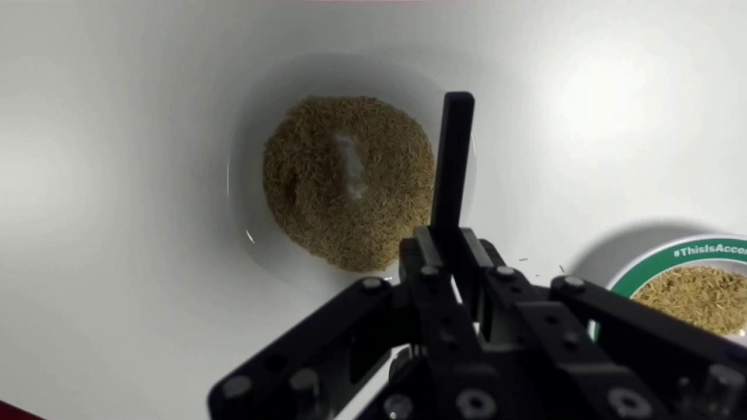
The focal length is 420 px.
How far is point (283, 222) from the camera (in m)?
0.399
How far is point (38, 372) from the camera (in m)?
0.513
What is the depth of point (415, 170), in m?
0.370
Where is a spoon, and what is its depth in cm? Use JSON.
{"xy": [453, 160], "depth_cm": 16.0}
